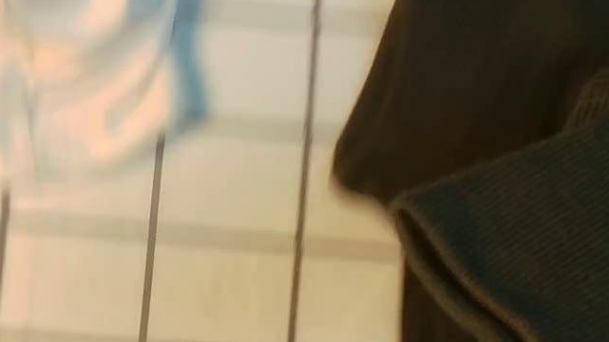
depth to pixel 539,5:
28.9 centimeters.
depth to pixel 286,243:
28.0 centimeters.
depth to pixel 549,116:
28.4 centimeters.
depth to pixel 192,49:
28.6 centimeters.
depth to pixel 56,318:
27.3 centimeters.
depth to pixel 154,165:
28.0 centimeters.
